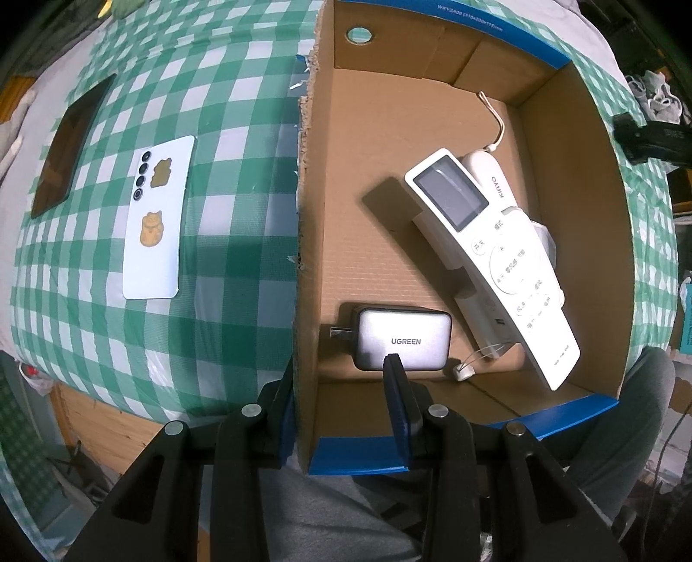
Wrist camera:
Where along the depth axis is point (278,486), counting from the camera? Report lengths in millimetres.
153 mm
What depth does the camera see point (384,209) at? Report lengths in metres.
0.202 m
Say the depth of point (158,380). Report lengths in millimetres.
197 mm
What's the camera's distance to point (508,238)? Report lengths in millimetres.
138 mm
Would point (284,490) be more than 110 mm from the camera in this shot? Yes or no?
yes
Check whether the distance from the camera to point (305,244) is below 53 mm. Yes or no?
no
